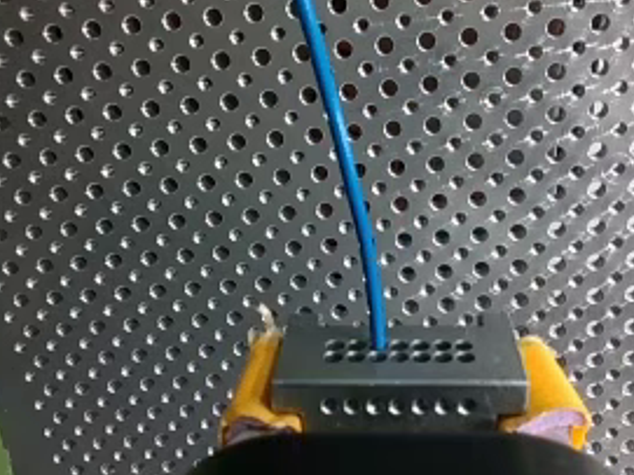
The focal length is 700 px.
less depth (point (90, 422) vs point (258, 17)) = point (258, 17)
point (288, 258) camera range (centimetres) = 39
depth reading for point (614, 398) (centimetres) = 39
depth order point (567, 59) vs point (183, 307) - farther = point (183, 307)
